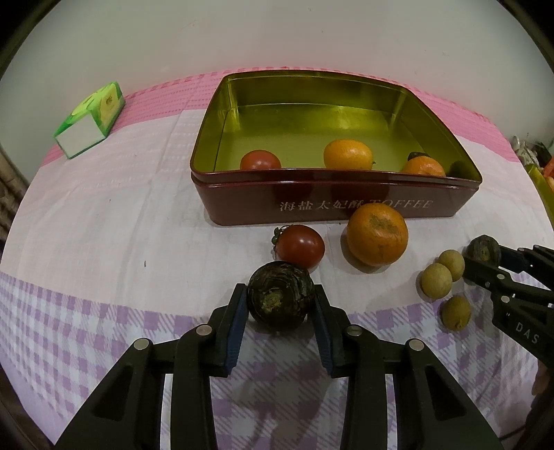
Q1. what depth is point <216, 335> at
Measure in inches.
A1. 3 in.

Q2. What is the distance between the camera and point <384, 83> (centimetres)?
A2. It's roughly 20 cm from the lens.

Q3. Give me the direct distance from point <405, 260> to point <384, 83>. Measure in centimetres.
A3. About 22 cm.

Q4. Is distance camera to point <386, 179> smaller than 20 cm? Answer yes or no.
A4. Yes.

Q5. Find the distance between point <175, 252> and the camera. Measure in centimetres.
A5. Roughly 14 cm.

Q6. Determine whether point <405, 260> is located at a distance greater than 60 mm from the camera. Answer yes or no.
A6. Yes.

